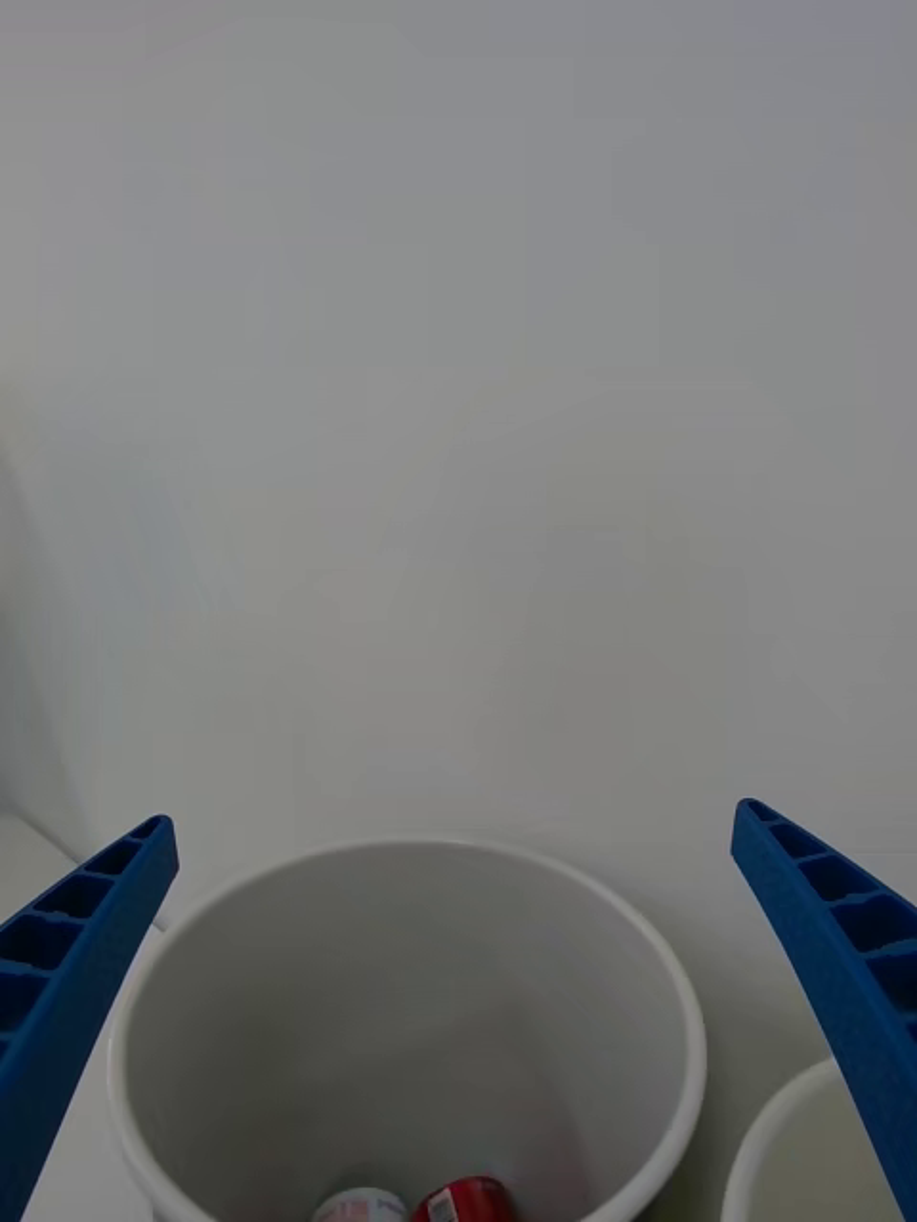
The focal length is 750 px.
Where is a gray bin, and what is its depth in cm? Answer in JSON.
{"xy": [230, 993], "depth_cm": 31.0}
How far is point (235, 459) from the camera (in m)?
0.457
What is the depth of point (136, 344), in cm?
49.5
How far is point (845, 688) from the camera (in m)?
0.270
